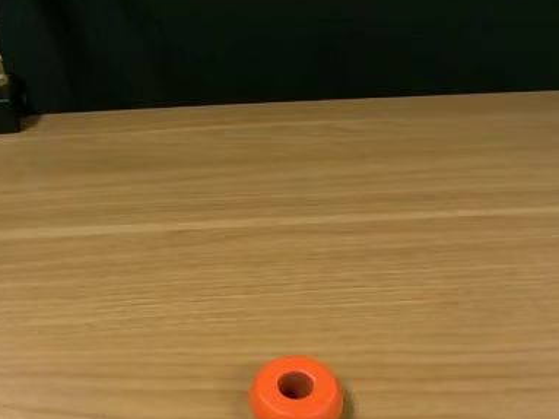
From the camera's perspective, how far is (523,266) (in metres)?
0.379

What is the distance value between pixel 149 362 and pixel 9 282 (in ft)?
0.416

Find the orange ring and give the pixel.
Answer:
(297, 400)

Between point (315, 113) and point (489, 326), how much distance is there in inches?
12.59

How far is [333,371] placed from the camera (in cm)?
29.7

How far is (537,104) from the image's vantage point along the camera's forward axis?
611 mm

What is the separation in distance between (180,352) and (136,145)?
0.279 meters

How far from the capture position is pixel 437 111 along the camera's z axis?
597mm

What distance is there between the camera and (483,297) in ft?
1.154

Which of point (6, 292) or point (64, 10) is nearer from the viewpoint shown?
point (6, 292)

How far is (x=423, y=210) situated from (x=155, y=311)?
21.5 centimetres

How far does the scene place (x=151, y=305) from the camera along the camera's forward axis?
13.29 inches

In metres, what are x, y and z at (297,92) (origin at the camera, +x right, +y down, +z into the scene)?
(0.020, -0.143, 0.725)

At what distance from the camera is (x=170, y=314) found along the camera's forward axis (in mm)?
331

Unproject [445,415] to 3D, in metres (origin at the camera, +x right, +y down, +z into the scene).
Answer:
(0.080, 0.100, 0.275)

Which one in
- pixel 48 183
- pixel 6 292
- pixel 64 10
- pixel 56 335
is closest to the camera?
pixel 56 335

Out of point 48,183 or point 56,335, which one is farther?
point 48,183

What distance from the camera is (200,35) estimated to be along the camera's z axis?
688 mm
